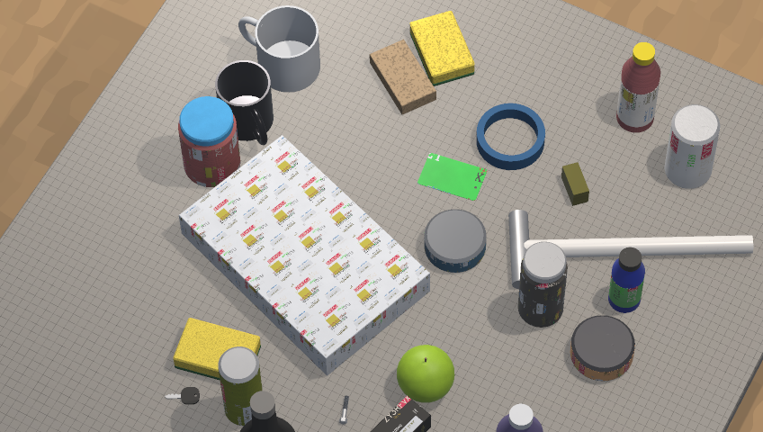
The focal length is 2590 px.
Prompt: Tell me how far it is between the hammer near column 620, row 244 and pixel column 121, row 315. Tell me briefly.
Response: About 0.69 meters.

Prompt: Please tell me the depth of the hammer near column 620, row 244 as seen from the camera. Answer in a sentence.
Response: It's 3.53 meters away.

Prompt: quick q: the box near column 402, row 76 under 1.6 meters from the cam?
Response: Nope

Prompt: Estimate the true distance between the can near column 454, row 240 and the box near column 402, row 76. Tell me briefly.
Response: Straight line: 0.28 meters.

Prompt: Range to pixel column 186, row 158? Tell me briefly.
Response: Around 3.56 meters.

